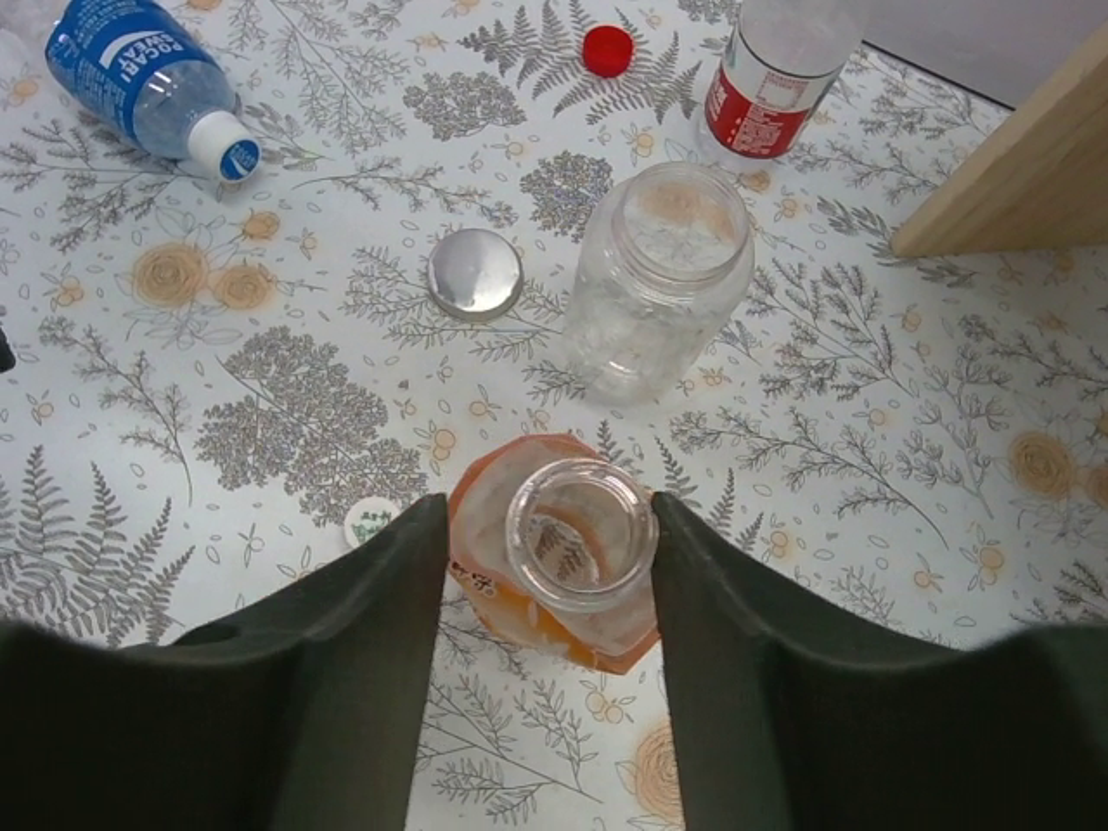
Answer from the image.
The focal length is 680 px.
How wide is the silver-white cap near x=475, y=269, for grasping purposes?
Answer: 0.051 m
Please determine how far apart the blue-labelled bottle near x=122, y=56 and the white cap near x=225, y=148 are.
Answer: 0.065 m
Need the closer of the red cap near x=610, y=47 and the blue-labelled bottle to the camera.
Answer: the blue-labelled bottle
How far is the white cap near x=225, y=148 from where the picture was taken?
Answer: 0.348 m
